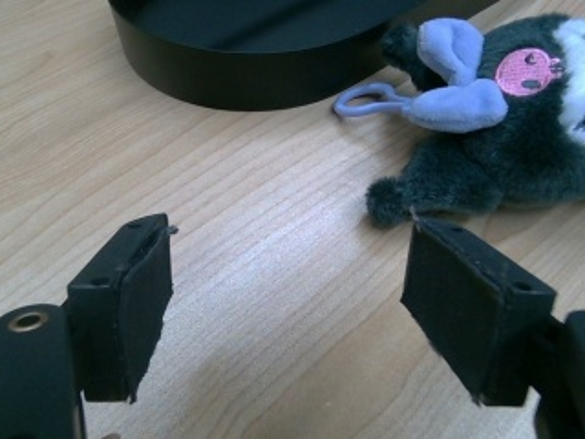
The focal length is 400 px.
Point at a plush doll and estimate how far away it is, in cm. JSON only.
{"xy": [525, 103], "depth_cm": 12.7}
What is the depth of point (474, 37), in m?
0.144
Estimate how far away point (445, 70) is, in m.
0.143
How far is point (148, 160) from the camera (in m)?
0.172
